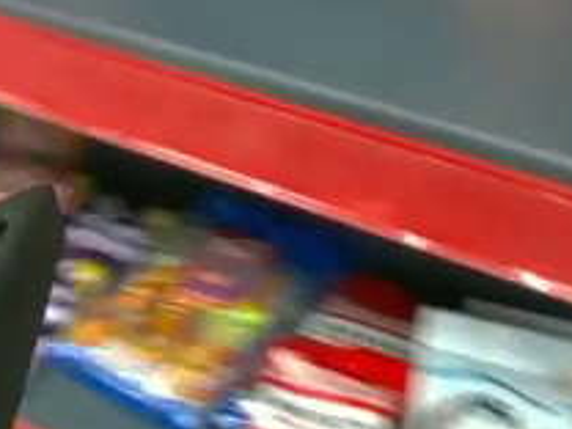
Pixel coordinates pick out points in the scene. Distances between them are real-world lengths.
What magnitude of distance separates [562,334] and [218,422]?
29.3 centimetres

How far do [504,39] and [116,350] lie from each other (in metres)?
0.474

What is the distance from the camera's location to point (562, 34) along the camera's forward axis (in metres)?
0.382

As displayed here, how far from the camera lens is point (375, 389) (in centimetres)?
68.5

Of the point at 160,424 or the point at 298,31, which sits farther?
the point at 160,424

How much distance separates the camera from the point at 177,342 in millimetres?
756

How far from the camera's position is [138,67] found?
0.380 m

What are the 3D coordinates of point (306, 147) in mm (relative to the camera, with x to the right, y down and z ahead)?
(9, -26, 351)

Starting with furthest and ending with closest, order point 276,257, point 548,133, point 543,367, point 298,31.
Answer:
point 276,257, point 543,367, point 298,31, point 548,133

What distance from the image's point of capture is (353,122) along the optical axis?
344 mm

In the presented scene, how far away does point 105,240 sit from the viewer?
0.880 metres

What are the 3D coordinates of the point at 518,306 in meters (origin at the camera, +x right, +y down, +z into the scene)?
(0.206, 0.082, 0.785)

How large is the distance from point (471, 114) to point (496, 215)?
0.134ft

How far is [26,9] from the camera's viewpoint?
41.1cm

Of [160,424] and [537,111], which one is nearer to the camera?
[537,111]

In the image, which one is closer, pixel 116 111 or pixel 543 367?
pixel 116 111

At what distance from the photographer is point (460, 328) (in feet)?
2.314

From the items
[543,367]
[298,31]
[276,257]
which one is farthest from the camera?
[276,257]

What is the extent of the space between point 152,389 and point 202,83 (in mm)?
404

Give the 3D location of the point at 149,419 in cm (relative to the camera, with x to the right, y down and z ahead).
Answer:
(-10.7, 16.6, 73.0)

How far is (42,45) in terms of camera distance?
402 mm

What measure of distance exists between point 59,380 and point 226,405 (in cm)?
14.8

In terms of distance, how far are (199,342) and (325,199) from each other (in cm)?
42.7
